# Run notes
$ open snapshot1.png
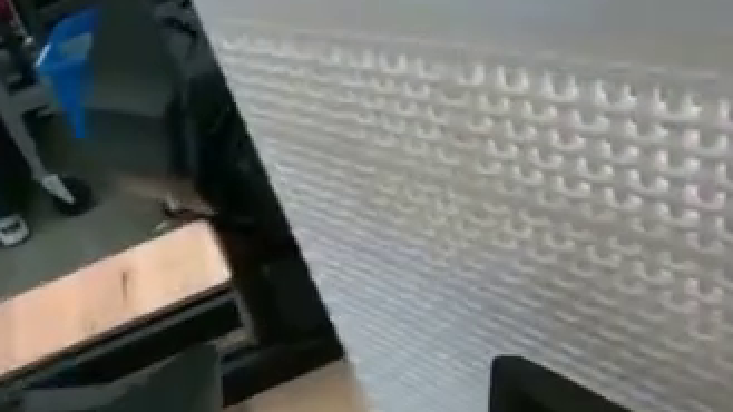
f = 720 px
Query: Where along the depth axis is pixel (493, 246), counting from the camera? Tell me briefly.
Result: Approximately 5.2 inches.
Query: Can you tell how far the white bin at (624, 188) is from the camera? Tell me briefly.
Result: Looks like 4.1 inches.
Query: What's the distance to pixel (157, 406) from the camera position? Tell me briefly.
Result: About 3.1 inches from the camera.
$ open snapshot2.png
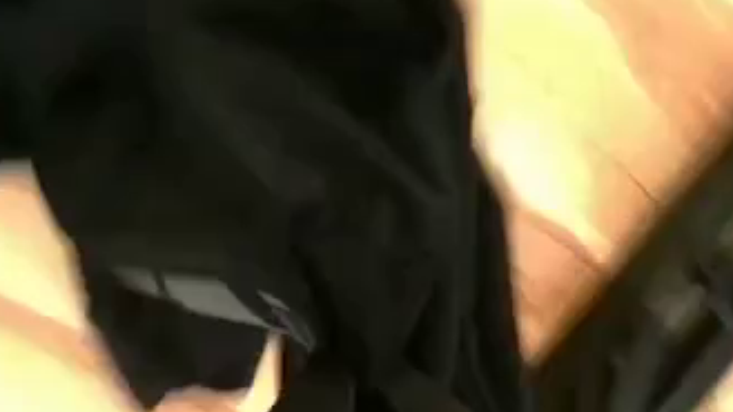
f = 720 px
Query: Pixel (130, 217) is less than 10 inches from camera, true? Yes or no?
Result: yes
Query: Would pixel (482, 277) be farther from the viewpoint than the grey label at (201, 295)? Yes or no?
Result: yes
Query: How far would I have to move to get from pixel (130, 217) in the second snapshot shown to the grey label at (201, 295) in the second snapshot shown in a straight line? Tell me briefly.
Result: Roughly 1.3 inches.
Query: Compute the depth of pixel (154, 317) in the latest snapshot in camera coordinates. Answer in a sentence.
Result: Pixel (154, 317) in the latest snapshot sits about 8.8 inches away.
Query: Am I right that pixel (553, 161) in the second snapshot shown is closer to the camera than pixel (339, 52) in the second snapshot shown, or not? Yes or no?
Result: no
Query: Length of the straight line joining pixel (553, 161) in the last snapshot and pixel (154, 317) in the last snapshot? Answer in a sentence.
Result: The distance is about 6.1 inches.
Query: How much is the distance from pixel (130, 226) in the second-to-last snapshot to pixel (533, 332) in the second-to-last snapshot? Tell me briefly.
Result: 78.9 inches or so.
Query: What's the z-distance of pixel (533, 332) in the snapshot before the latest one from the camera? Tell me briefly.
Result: Looks like 5.4 inches.
